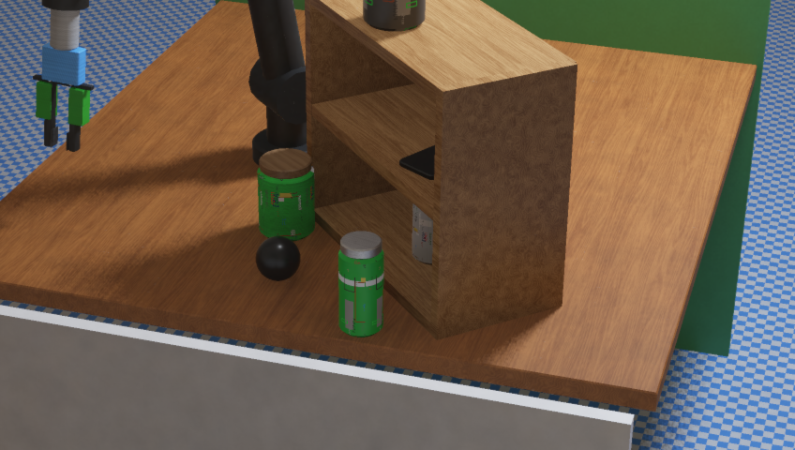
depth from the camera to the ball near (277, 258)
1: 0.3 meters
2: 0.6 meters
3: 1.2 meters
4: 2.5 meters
4: 2.5 meters
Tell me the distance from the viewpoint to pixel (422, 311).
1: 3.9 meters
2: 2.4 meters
2: 2.4 meters
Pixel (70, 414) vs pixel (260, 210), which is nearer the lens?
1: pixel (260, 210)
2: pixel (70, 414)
2: pixel (70, 414)
